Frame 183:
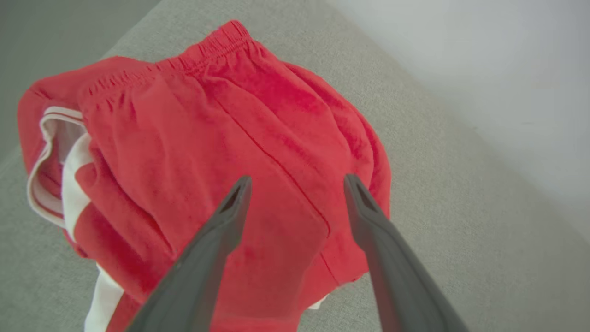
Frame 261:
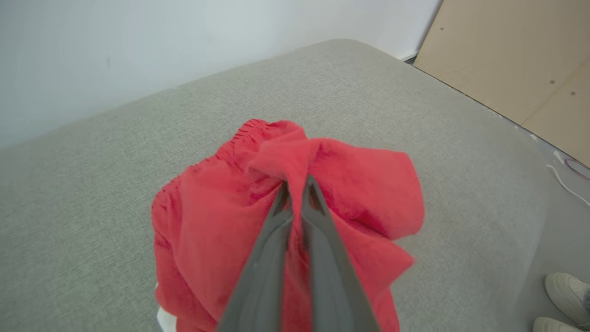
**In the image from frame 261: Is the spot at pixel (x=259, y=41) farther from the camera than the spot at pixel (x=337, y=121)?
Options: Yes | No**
Yes

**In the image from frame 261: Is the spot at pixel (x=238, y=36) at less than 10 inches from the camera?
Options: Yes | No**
No

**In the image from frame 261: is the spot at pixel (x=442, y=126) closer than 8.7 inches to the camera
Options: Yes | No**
No

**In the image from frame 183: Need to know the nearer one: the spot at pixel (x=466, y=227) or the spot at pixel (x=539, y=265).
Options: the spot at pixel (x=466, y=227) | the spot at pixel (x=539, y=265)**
the spot at pixel (x=466, y=227)

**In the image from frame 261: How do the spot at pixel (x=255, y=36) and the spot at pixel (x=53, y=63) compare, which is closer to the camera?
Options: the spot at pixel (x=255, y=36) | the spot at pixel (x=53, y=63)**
the spot at pixel (x=53, y=63)

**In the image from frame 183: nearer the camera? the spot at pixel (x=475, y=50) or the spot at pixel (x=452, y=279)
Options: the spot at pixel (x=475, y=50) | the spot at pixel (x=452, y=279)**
the spot at pixel (x=452, y=279)

